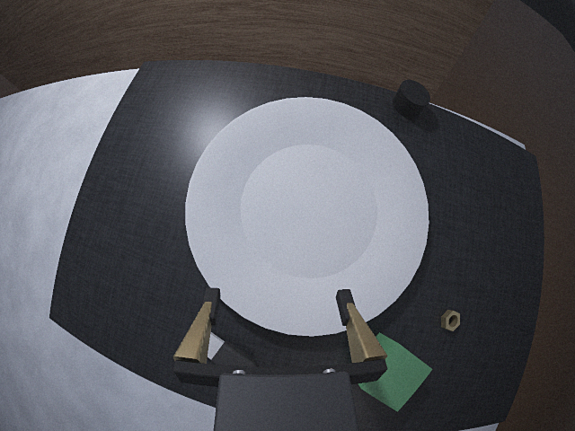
The distance from the camera to the cap at (411, 99) comes out to 9.6 inches.
The z-distance from the camera to the nut at (454, 320) is 8.4 inches.
The distance between the lens and the plate at (306, 215) is 9.4 inches.
The distance from the cap at (411, 99) to the plate at (306, 215) is 7.0 inches.
Along the camera's viewing axis, the block at (397, 375) is 6.5 inches out.
The z-distance from the camera to the spot at (459, 219) is 9.6 inches.
Looking at the spot at (145, 10) and the spot at (134, 325), the one further back is the spot at (145, 10).
Relative to the spot at (101, 243), the spot at (450, 126) is further back by 1.5 inches.
